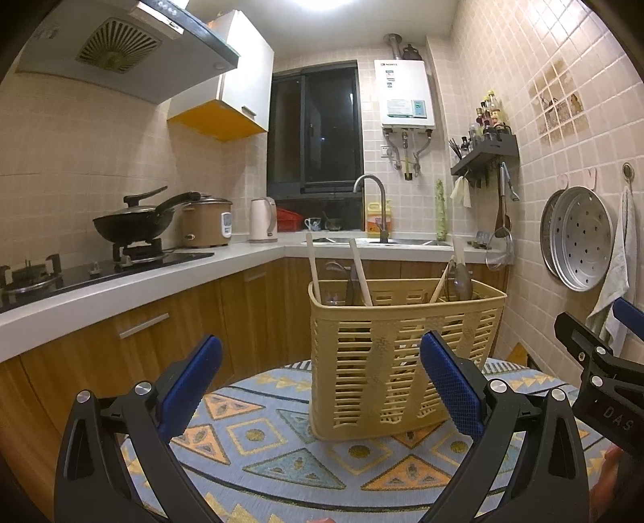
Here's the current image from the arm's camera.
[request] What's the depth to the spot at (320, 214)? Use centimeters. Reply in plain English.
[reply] Around 168.5 cm.
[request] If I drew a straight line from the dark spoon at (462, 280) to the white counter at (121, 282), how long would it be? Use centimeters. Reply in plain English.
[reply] roughly 57.3 cm
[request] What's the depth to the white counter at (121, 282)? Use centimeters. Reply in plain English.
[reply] Roughly 37.5 cm from the viewpoint.
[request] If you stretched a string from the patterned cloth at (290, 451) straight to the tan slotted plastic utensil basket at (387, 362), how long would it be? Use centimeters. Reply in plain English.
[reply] They're about 12.7 cm apart.
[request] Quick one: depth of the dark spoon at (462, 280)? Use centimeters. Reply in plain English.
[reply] Approximately 24.6 cm.
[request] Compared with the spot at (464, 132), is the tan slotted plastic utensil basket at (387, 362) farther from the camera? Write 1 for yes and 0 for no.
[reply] 0
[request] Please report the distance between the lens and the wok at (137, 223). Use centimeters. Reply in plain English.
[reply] Its depth is about 58.5 cm.
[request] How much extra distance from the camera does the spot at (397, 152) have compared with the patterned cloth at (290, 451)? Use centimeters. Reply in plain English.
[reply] The spot at (397, 152) is farther by 122.8 cm.
